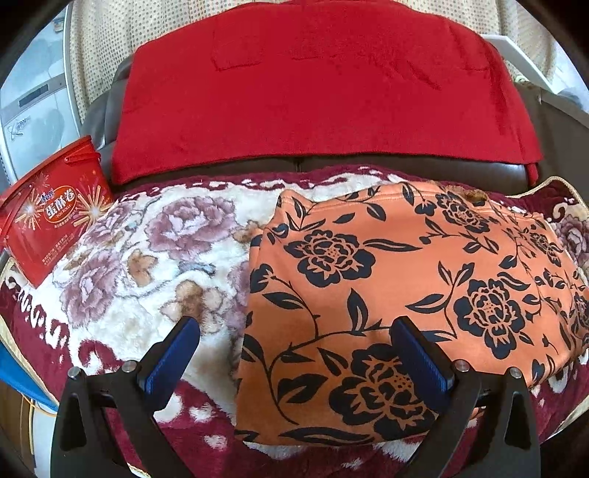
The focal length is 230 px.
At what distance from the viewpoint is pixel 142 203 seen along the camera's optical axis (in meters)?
0.344

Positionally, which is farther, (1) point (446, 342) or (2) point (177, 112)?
(2) point (177, 112)

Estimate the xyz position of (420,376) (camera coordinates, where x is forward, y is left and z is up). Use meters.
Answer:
(0.072, -0.052, -0.051)

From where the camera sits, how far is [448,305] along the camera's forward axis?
13.2 cm

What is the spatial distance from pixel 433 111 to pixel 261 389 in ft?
1.760

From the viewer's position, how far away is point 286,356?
0.125 metres

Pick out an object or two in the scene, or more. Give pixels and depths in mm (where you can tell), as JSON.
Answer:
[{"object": "orange garment", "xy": [397, 287], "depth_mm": 152}, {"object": "plush floral blanket", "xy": [155, 264], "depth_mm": 228}, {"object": "red snack tub", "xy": [50, 217]}, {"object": "red cloth", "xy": [316, 91], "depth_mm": 372}]

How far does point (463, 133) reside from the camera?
13.07 inches

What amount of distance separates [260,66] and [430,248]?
510mm

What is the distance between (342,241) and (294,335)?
100mm

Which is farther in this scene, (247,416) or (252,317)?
(252,317)

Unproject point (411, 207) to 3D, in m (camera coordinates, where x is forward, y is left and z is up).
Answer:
(0.210, -0.122, 0.047)

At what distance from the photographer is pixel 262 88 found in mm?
386

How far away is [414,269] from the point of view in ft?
0.519

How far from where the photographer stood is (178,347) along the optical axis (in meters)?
0.083

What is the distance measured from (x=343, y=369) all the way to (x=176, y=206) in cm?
31.2

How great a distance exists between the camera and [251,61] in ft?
1.241

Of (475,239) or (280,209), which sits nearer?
(475,239)
